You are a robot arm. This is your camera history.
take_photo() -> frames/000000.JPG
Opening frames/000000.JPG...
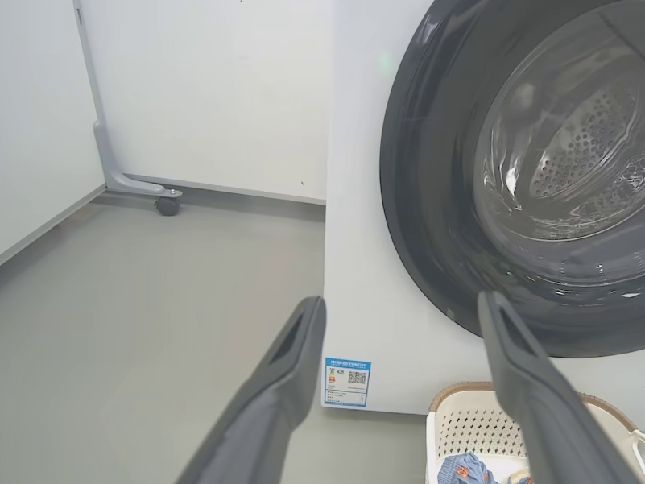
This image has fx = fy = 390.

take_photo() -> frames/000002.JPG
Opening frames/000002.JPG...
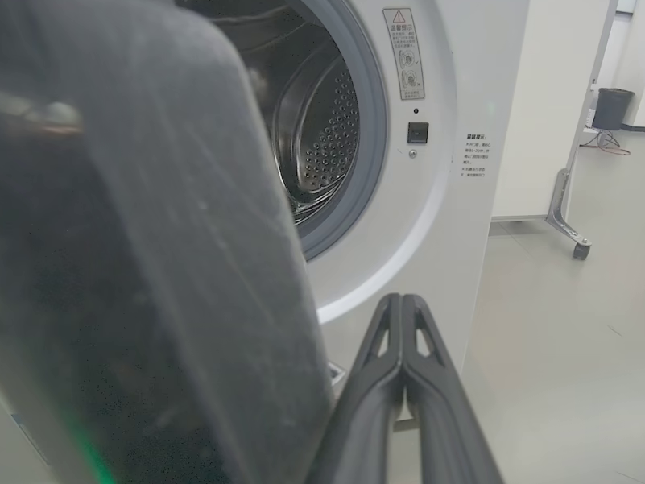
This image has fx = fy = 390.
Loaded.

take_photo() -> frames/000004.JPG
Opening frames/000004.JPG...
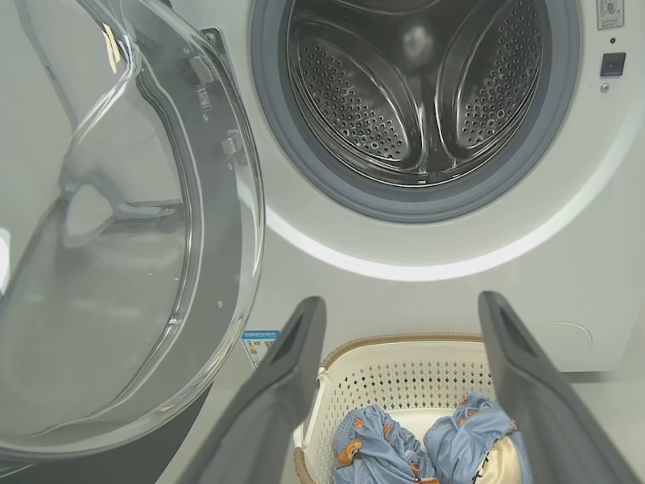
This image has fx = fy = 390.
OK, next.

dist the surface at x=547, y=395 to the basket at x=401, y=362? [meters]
0.526 m
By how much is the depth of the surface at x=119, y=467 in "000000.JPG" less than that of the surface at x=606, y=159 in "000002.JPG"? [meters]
1.444 m
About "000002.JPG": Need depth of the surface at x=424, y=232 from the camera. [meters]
0.466 m
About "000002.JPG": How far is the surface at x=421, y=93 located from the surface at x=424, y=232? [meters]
0.156 m
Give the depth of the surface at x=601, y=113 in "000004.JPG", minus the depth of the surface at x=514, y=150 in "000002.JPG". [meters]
-0.721 m
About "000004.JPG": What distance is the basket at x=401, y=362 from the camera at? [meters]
0.574 m
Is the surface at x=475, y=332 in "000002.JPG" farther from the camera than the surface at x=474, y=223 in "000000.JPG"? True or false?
true
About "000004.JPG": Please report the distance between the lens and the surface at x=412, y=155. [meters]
0.491 m
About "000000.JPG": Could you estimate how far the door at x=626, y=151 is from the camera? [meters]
0.412 m
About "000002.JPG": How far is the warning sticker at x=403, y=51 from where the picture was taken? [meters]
0.385 m
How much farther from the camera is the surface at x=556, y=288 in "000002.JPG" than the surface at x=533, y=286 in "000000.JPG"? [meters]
0.515 m
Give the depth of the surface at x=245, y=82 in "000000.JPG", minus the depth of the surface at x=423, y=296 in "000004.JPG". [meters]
0.451 m
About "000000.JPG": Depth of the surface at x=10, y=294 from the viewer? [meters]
0.891 m
